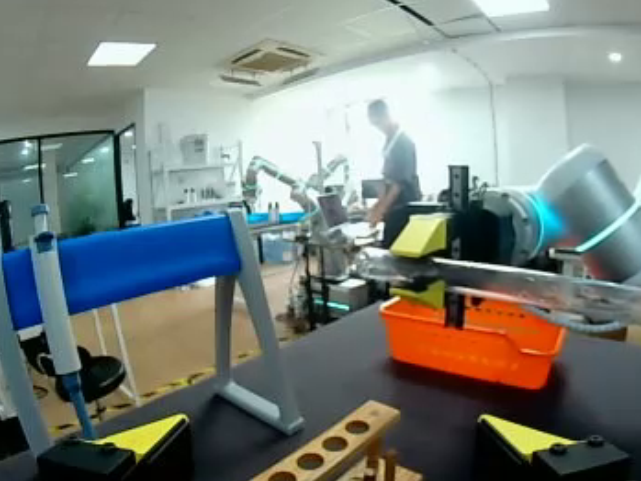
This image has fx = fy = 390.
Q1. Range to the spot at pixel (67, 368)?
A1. 10.2 in

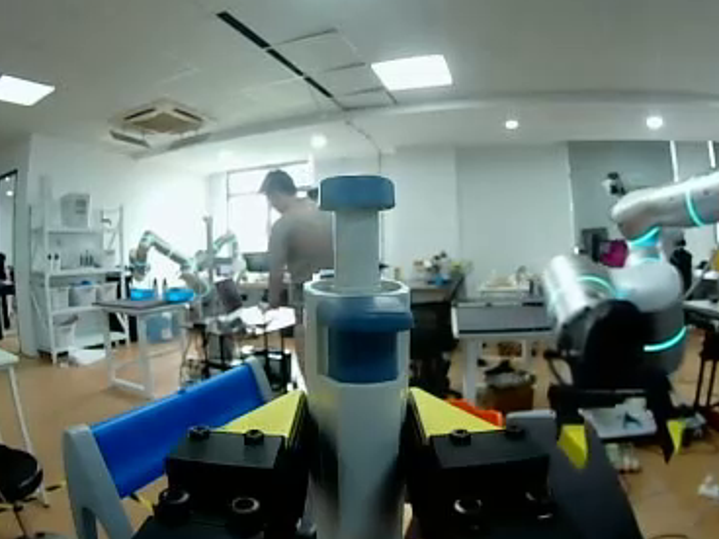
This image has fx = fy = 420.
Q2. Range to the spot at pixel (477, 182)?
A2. 207.3 in

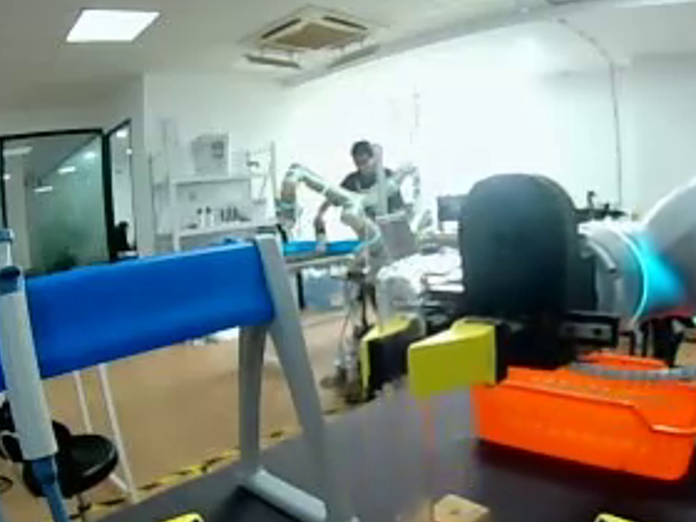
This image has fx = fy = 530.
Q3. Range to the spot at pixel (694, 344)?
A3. 119.5 in

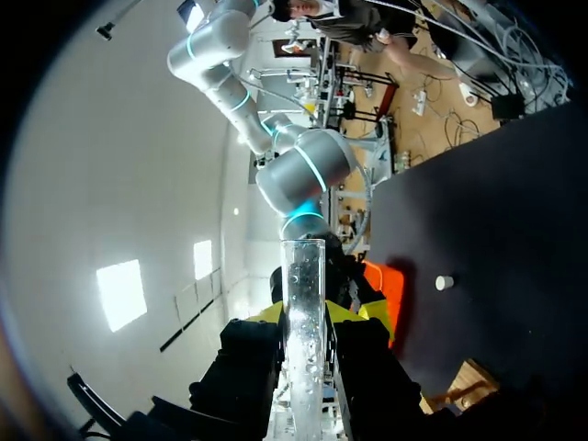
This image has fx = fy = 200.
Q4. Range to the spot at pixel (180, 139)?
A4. 81.2 in

